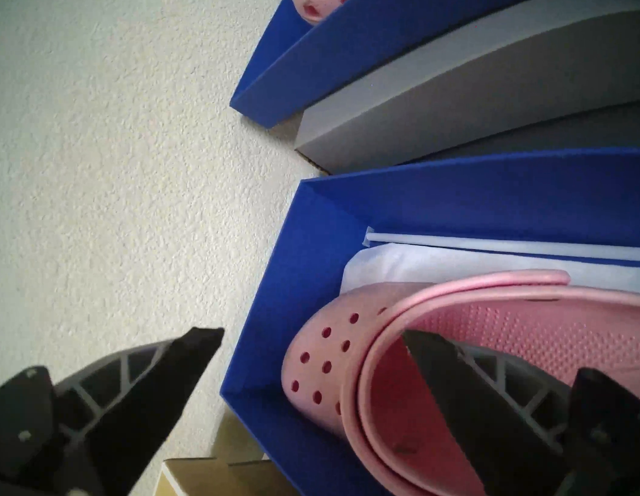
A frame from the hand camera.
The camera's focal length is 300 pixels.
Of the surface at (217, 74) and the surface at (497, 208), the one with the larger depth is the surface at (217, 74).
